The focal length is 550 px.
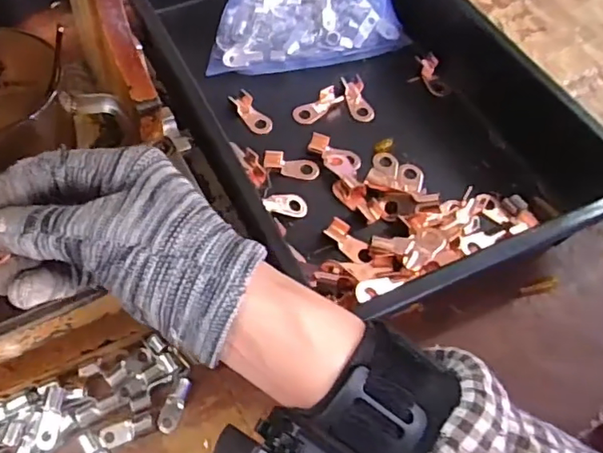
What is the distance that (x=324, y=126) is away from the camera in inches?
17.81

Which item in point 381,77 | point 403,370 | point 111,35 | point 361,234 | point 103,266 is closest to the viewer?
point 103,266

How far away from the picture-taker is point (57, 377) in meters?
0.315

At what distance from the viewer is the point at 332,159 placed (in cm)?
42.9

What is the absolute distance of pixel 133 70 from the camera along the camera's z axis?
1.041 feet

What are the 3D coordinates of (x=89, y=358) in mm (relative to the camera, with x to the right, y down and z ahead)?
(-132, 82, 324)

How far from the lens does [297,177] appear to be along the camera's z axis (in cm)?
42.1

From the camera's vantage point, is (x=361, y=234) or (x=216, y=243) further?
(x=361, y=234)

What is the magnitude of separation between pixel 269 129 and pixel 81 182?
233mm

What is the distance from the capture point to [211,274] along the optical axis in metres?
0.205

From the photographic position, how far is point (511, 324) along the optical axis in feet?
1.301

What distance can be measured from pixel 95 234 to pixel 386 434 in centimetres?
13.4

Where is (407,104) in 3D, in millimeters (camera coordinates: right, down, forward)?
(84, -104, 479)

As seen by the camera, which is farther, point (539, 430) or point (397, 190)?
point (397, 190)

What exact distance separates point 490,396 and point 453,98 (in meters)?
0.319

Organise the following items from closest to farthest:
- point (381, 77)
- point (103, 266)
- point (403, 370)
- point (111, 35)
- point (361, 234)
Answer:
1. point (103, 266)
2. point (403, 370)
3. point (111, 35)
4. point (361, 234)
5. point (381, 77)

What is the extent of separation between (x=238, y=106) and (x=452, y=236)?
18.9cm

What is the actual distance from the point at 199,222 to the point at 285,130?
243 millimetres

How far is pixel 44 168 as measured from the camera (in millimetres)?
228

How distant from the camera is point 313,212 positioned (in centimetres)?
40.5

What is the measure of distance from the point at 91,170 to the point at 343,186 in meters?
0.226

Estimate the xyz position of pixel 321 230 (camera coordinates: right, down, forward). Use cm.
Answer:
(1.1, 0.2, 39.7)

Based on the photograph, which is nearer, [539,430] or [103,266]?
[103,266]
